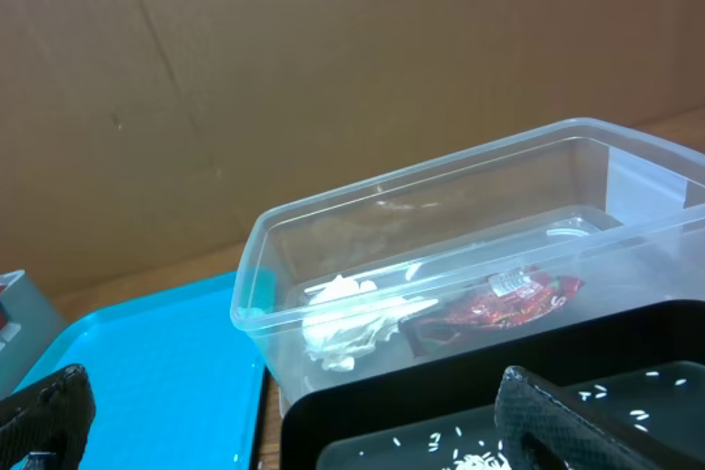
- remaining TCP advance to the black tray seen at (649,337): 136 millimetres
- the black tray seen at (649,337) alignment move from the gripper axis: Right by 216 millimetres; down by 93 millimetres
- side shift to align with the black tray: Right by 216 millimetres
